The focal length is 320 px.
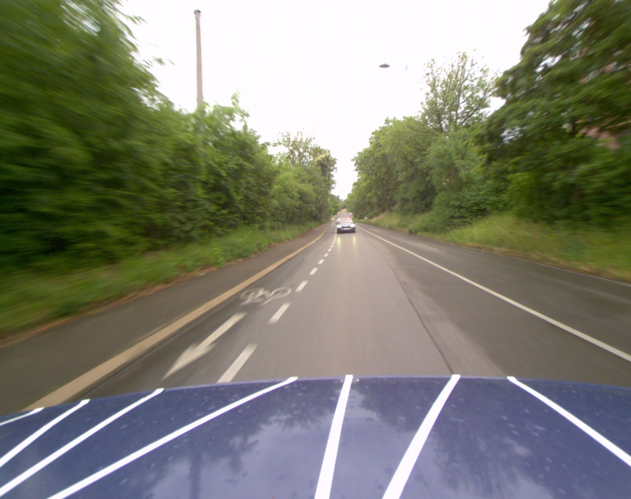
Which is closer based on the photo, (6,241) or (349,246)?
(6,241)

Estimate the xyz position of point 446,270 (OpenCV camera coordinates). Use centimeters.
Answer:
(406, 65, 937)

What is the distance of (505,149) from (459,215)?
789cm

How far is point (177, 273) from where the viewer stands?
28.5 feet

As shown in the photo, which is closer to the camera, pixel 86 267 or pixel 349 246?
pixel 86 267

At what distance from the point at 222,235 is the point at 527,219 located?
12810 millimetres

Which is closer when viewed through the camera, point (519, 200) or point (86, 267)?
point (86, 267)

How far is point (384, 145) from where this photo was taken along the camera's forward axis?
4670 cm

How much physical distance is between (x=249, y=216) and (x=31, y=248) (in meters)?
11.1

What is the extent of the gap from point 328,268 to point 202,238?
4400mm

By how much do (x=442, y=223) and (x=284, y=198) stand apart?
1083cm

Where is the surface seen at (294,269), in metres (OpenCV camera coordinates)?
(-0.63, 0.61, 10.65)

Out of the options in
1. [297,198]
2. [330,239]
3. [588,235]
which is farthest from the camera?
[297,198]

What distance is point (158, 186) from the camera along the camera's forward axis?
27.5 feet

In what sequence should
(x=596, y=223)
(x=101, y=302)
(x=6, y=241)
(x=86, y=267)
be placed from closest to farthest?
(x=6, y=241) → (x=101, y=302) → (x=86, y=267) → (x=596, y=223)

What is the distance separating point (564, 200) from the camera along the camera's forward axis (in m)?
11.1

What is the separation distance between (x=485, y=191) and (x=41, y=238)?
63.6ft

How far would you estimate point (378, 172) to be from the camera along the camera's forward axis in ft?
159

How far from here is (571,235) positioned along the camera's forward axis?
30.6 feet

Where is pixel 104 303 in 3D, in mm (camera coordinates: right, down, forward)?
(-3600, 899, 6053)

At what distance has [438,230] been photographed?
2066 cm

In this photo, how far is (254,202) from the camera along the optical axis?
15645 millimetres

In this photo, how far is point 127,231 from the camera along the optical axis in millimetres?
7492
